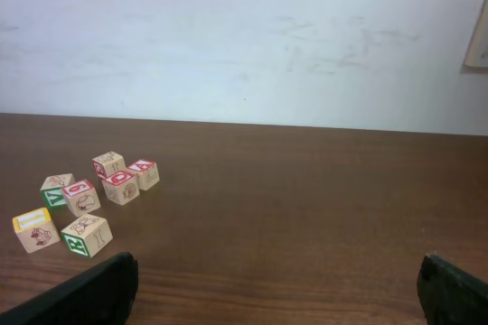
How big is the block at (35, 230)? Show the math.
True size ≈ 4.1 cm
Edges: (28, 212), (42, 248)
Size in pixels = sqrt((42 - 28)^2 + (248 - 212)^2) = 39 px
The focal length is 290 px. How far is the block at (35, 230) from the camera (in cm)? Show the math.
Depth = focal length * true size / size in pixels = 290 * 4.1 / 39 = 30.5 cm
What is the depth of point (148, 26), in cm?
55.4
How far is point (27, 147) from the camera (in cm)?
51.7
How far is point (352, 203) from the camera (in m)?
0.407
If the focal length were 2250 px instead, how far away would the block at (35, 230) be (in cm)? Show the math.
Depth = focal length * true size / size in pixels = 2250 * 4.1 / 39 = 236.5 cm
